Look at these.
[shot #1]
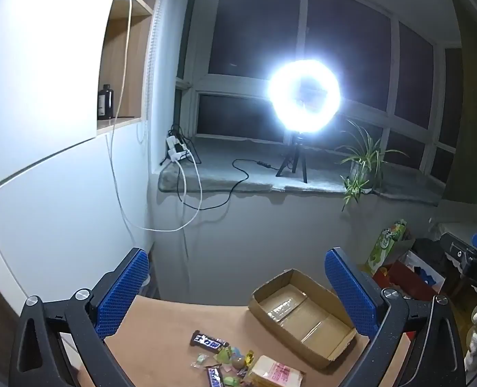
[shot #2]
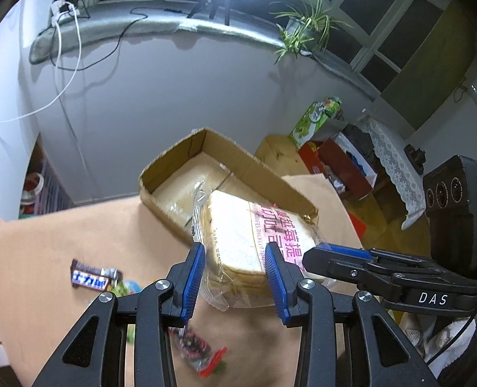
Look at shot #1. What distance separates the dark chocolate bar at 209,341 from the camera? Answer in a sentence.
It's roughly 368 mm from the lens.
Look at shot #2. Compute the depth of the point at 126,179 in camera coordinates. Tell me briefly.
About 797 mm.
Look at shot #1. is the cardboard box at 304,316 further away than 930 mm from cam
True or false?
False.
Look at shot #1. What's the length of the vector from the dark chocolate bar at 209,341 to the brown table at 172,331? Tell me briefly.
91 mm
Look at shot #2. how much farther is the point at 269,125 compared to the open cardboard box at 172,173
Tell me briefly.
527 mm more distance.
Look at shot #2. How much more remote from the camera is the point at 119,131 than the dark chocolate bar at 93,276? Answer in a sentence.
That's about 380 mm.
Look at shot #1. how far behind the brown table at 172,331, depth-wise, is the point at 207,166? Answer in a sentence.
That's about 470 mm.
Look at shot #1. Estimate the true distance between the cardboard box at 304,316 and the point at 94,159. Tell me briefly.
Looks like 621 mm.
